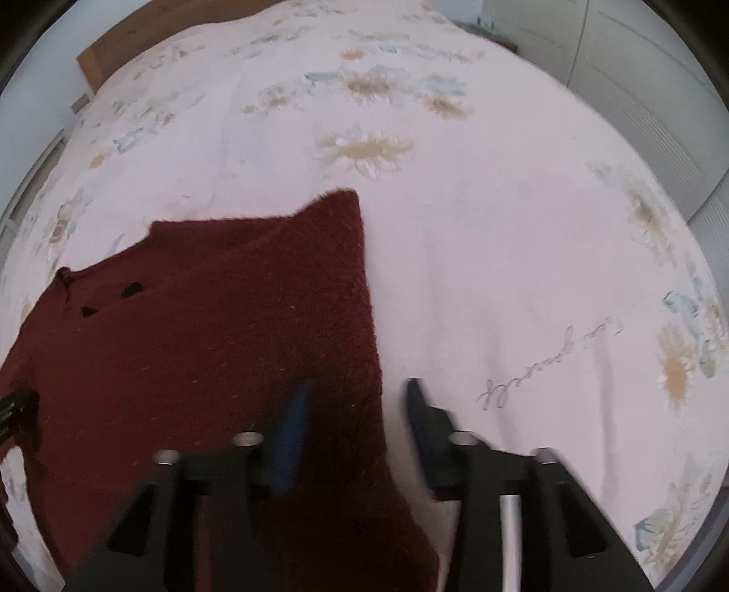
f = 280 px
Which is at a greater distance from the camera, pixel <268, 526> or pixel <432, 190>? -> pixel <432, 190>
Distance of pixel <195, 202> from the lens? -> 21.1 cm
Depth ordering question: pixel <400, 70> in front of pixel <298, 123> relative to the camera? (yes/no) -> no
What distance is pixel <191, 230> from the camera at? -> 17.8 cm
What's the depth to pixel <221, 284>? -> 16.2 cm
